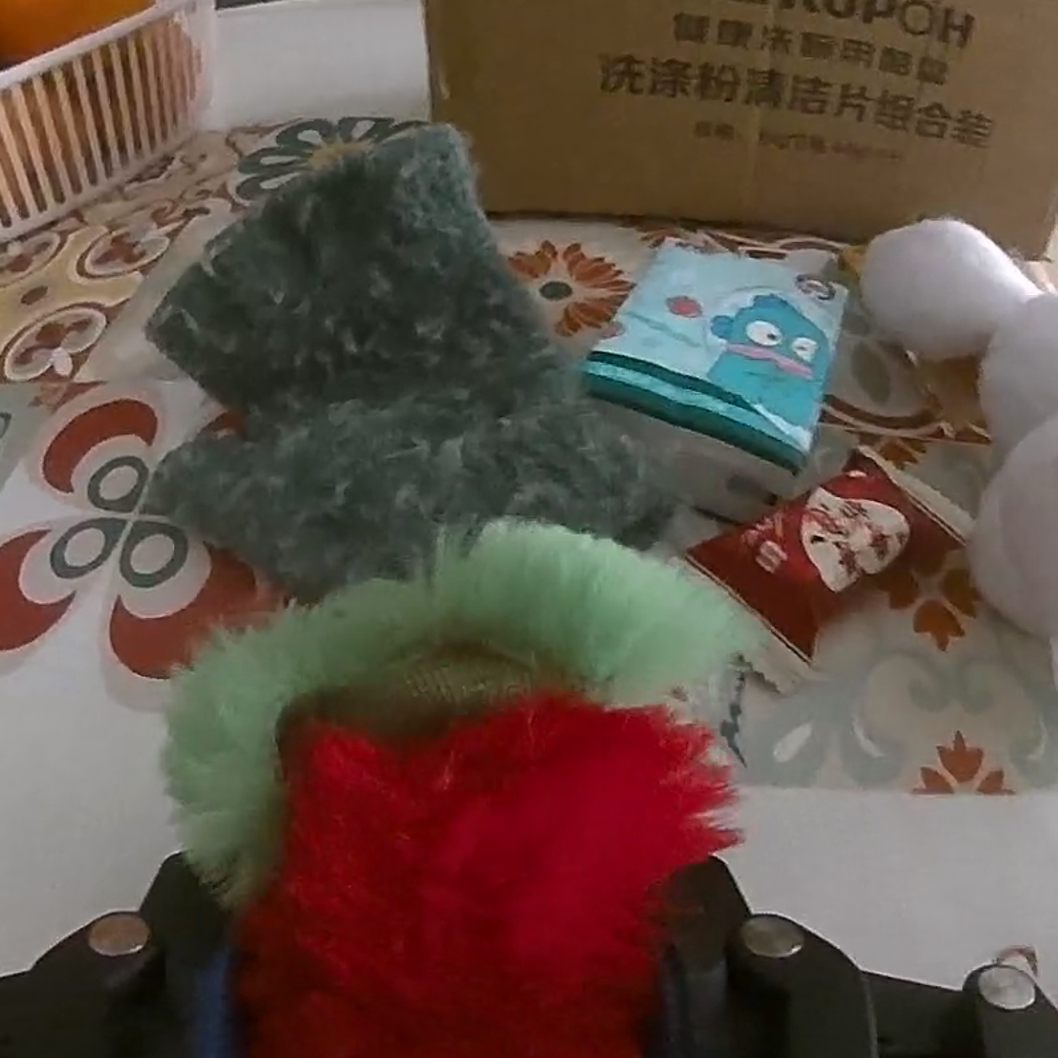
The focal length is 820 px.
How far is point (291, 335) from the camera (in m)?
0.176
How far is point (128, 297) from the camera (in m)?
0.248
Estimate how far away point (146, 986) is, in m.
0.072
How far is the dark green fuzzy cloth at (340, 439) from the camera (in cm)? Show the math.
Real size: about 8.9 cm
Opposite edges: (190, 528), (541, 320)
Apparent size = sqrt((541 - 190)^2 + (528 - 320)^2) = 408 px
Depth = focal length * real size / apparent size = 820 * 8.9 / 408 = 17.9 cm
